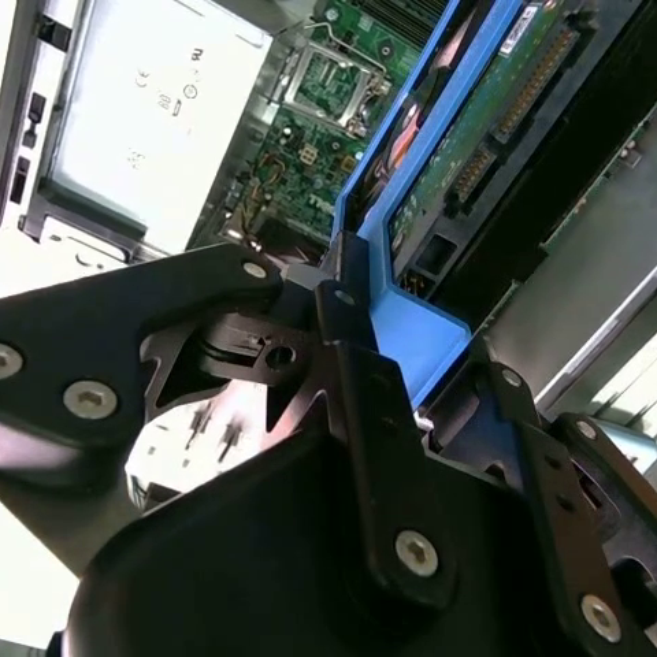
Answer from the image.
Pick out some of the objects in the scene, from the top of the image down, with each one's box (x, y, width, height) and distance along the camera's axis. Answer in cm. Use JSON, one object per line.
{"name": "green circuit board", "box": [237, 0, 182, 244], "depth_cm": 41.9}
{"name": "green circuit board", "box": [389, 3, 185, 254], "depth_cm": 12.4}

